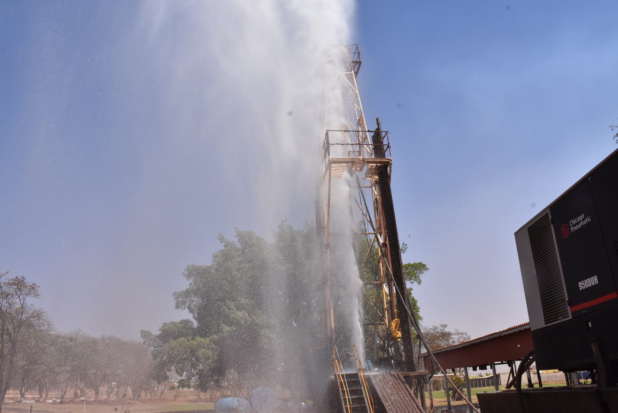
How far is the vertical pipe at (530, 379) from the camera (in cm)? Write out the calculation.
Edge pixels: (527, 369), (531, 387)
Real size ≈ 27.2 cm
Size in the image = √((531 − 527)² + (387 − 369)²) = 18 px
Focal length ≈ 420 px
Depth = focal length × real size ÷ size in the image = 420 × 27.2 ÷ 18 = 634.7 cm
